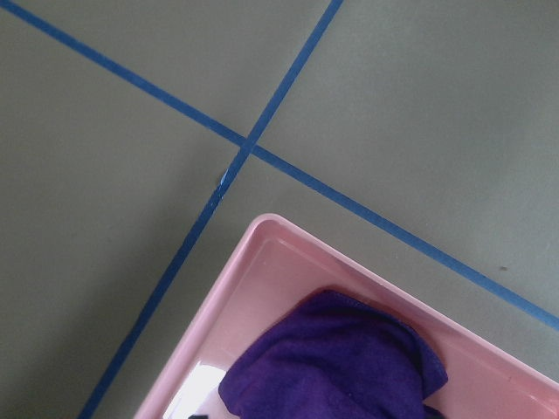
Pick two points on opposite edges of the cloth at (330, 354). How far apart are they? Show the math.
Real size ~ 16.3 cm
Endpoints: (242, 354), (435, 354)
Size in the image = 435 - 242 = 193 px
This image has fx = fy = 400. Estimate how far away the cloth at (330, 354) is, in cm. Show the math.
Distance from the camera = focal length * real size / size in the image = 400 * 16.3 / 193 = 33.8 cm
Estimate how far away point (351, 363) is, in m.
0.33
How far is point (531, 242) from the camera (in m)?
0.37
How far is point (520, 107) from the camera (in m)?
0.39
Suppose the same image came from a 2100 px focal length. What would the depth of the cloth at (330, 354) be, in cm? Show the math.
Distance from the camera = focal length * real size / size in the image = 2100 * 16.3 / 193 = 177.4 cm
